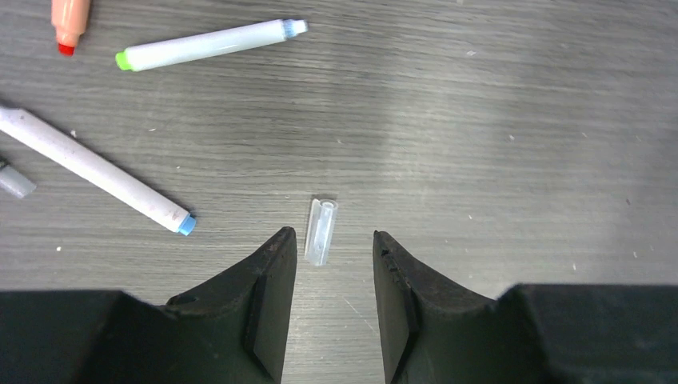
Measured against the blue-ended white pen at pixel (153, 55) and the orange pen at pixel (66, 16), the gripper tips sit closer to the blue-ended white pen.
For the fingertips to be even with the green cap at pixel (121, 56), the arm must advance 2.2 inches.
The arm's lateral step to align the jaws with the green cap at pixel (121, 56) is 3.5 inches to the left.
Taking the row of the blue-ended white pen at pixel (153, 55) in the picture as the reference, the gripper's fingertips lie below it.
